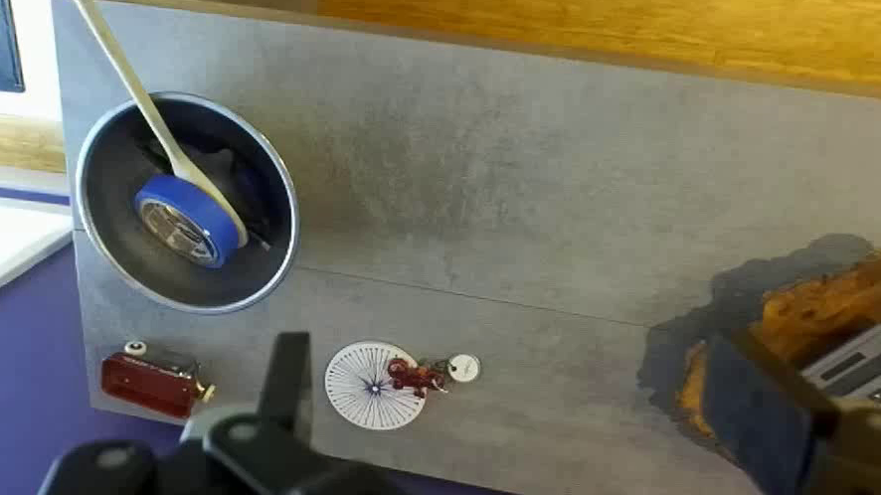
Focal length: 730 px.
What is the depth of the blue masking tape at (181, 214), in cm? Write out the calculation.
Actual size ≈ 9.3 cm
Opposite edges: (144, 185), (230, 254)
Size in the image = √((230 − 144)² + (254 − 185)²) = 110 px
Depth = focal length × actual size ÷ size in the image = 730 × 9.3 ÷ 110 = 61.7 cm
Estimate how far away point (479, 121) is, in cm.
60.9
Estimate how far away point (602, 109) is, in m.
0.585
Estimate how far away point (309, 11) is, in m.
1.268
